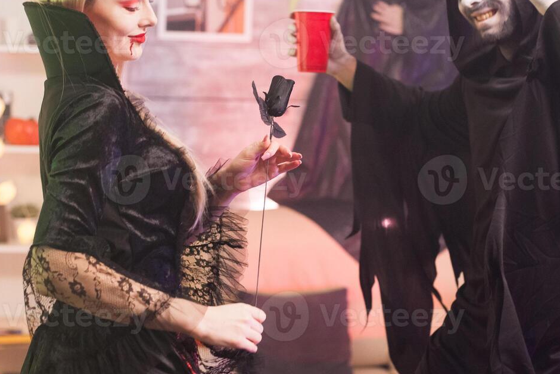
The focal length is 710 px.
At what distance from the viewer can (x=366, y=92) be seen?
216cm

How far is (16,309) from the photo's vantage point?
124 inches

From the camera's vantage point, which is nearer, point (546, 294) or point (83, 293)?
point (83, 293)

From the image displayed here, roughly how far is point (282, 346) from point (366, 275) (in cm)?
66

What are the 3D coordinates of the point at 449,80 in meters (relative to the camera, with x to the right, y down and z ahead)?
(0.73, -0.46, 3.00)

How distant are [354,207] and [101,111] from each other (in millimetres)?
1138

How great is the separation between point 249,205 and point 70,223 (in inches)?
64.8

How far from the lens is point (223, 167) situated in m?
1.61

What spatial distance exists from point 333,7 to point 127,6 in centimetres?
170

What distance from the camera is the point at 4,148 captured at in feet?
9.69

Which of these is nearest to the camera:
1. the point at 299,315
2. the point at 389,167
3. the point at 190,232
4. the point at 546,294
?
the point at 190,232

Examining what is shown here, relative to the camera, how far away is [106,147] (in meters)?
1.31

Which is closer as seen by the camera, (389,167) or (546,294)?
(546,294)

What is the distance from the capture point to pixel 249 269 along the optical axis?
9.15 ft

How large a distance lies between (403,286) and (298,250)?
2.49ft

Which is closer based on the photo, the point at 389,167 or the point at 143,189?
the point at 143,189

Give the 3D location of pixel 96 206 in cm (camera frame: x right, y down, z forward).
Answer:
(-33, 4, 130)

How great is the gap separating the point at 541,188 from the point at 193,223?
35.2 inches

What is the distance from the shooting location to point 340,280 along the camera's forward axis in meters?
2.91

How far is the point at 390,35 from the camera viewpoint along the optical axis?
9.74 feet

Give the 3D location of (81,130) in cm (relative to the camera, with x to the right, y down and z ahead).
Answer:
(-35, -10, 130)

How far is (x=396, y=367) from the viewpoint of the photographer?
229cm

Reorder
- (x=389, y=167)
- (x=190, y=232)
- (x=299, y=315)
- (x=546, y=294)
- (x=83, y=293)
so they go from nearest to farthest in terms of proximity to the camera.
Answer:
(x=83, y=293)
(x=190, y=232)
(x=546, y=294)
(x=389, y=167)
(x=299, y=315)
